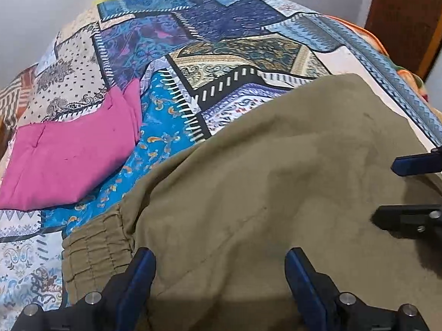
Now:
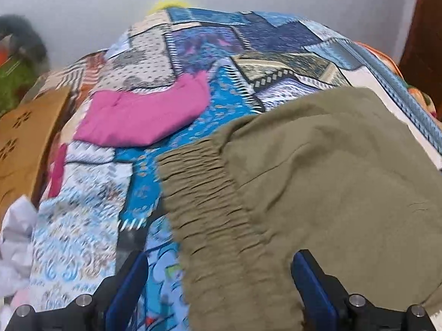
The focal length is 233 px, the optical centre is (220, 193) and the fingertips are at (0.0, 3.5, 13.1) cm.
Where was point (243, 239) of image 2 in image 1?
out of view
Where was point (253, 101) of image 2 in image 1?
[197, 126]
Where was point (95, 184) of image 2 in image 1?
[26, 271]
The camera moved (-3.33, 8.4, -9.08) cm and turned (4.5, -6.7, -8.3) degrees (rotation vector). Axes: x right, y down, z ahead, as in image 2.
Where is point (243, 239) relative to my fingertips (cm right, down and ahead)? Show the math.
In image 1: out of view, so can't triangulate
Estimated depth ≈ 12.6 cm
Right of the camera = (x − centre x) × depth ÷ focal length = (243 − 220) × 12.6 ÷ 233 = 1.2 cm
Down from the camera = (y − centre y) × depth ÷ focal length = (239 − 193) × 12.6 ÷ 233 = 2.5 cm
From the fingertips = (right, down, depth) − fingertips = (1.2, 2.5, 12.6) − (0.0, 3.5, 13.1) = (1.2, -1.0, -0.5) cm
Between the fingers? maybe
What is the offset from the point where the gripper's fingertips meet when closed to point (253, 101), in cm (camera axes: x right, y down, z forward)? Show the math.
In image 1: (197, 126)
Lens distortion: too large to triangulate
Estimated depth ≈ 29.7 cm
Right of the camera ≈ 4.6 cm
Down from the camera ≈ -12.5 cm
From the fingertips = (right, down, depth) − fingertips = (4.6, -12.5, 29.7) − (0.0, 3.5, 13.1) = (4.6, -16.0, 16.6) cm
Between the fingers? no
